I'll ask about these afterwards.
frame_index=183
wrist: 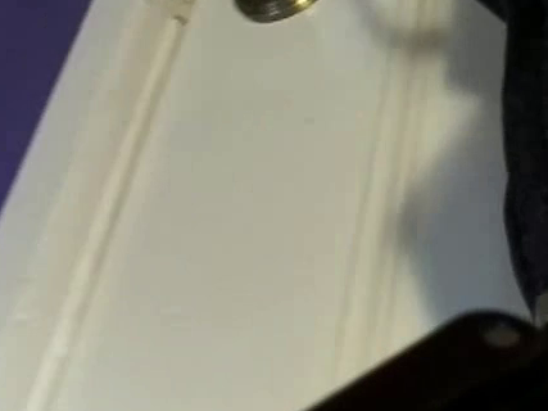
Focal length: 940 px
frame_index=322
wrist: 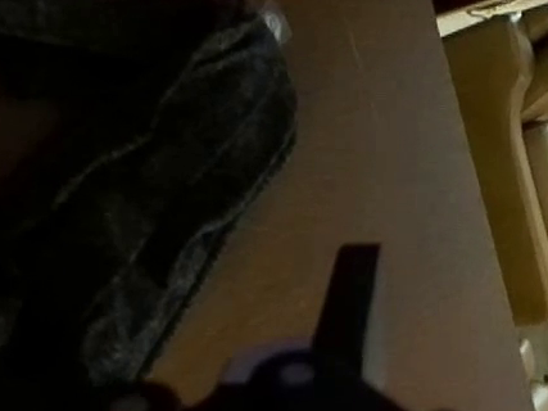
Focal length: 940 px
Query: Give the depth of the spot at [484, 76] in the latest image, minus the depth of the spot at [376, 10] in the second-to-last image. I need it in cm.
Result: 149.2 cm
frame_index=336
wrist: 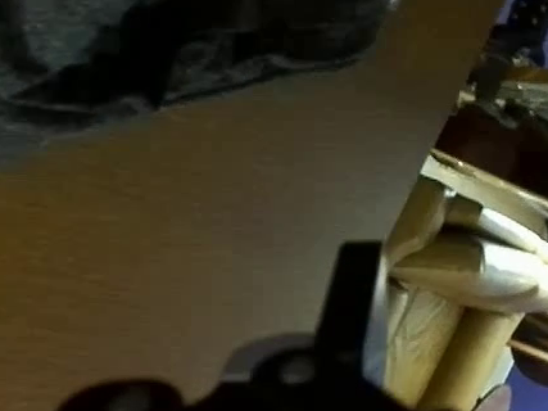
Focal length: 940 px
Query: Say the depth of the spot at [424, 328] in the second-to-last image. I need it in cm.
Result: approximately 33.3 cm
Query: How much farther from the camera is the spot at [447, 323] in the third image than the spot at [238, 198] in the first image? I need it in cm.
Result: 243.0 cm
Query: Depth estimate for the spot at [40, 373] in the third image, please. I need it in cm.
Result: approximately 32.2 cm
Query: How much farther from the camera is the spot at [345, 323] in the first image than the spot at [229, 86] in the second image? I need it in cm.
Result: 9.1 cm
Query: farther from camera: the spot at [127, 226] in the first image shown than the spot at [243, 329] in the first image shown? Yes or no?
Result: yes
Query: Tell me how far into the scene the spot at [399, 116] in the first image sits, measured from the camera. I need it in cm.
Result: approximately 37.0 cm
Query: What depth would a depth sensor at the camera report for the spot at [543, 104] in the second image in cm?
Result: approximately 208.3 cm
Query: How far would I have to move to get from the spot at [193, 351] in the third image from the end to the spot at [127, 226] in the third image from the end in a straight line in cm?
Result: approximately 8.3 cm
